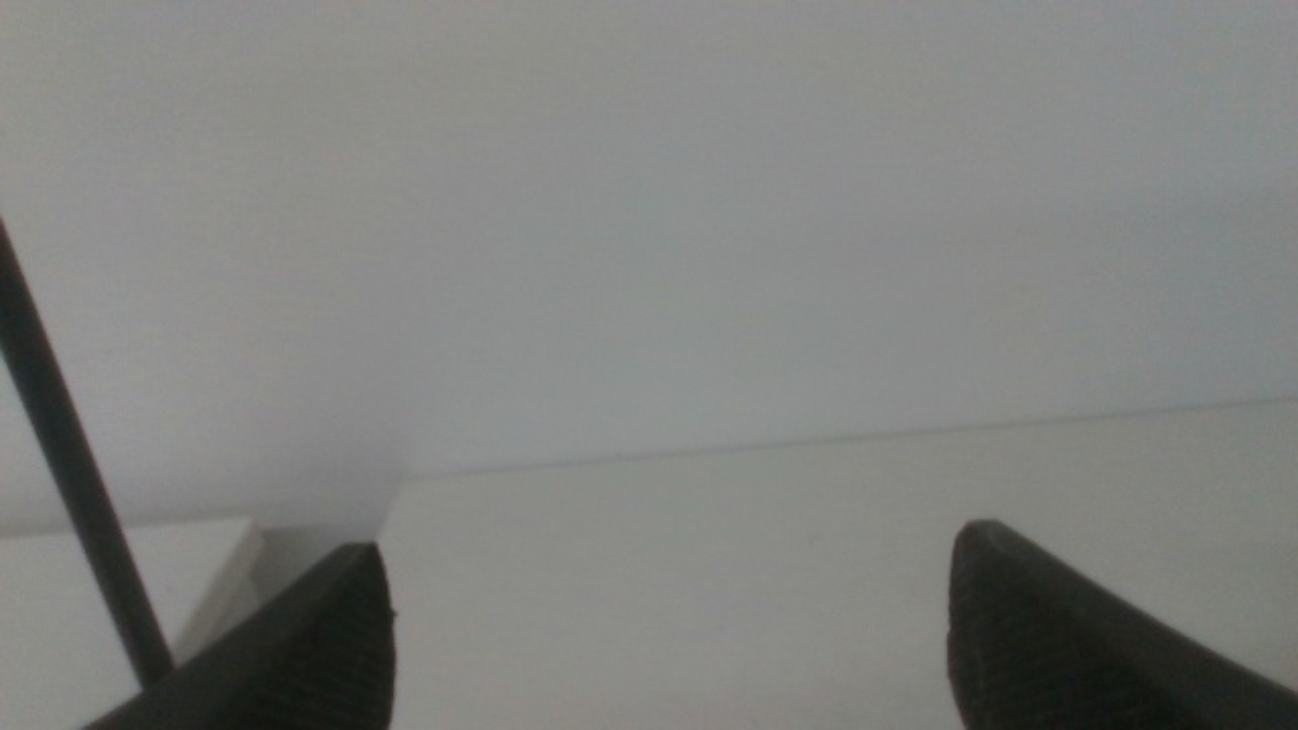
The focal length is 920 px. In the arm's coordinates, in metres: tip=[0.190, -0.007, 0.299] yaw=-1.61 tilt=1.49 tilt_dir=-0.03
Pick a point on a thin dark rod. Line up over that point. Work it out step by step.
Thin dark rod: at (76, 467)
Going straight down, the gripper lands: below the image
Error right in the image ≈ -0.295 m
Error up in the image ≈ 0.291 m
Image right, in the arm's axes = (cos(yaw), sin(yaw)) = (cos(-1.61), sin(-1.61)) = (-0.039, -0.999)
Image up, in the arm's axes = (-sin(yaw), cos(yaw)) = (0.999, -0.039)
Move = error right · image right + error up · image up = -0.295 · (-0.039, -0.999) + 0.291 · (0.999, -0.039) = (0.302, 0.283) m
Goal = tip + move = (0.190, -0.007) + (0.302, 0.283) = (0.492, 0.276) m
Length of the move = √(0.302² + 0.283²) = 0.414 m
Lined up to begin with (within 0.02 m)? 0.414 ≥ 0.02, so no
